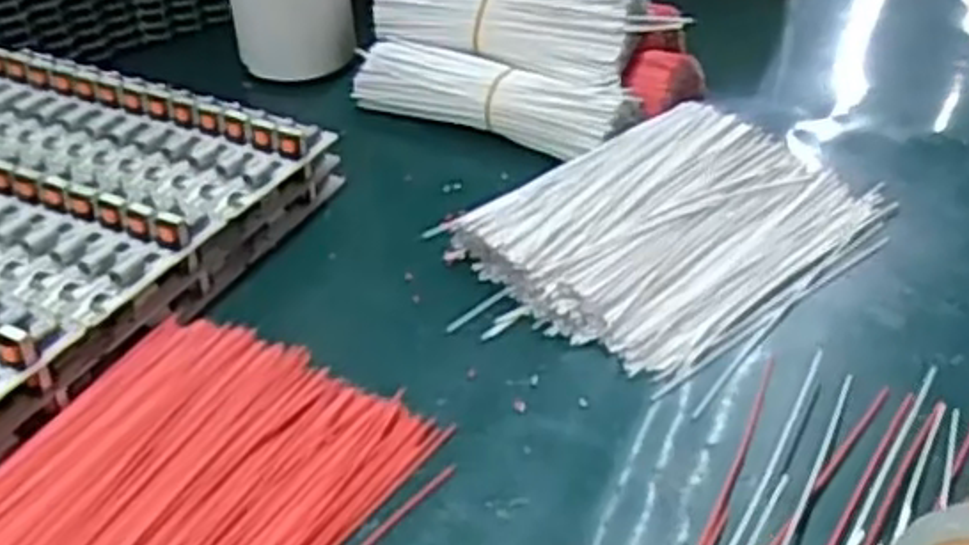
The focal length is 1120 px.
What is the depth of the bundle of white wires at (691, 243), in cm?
47.6
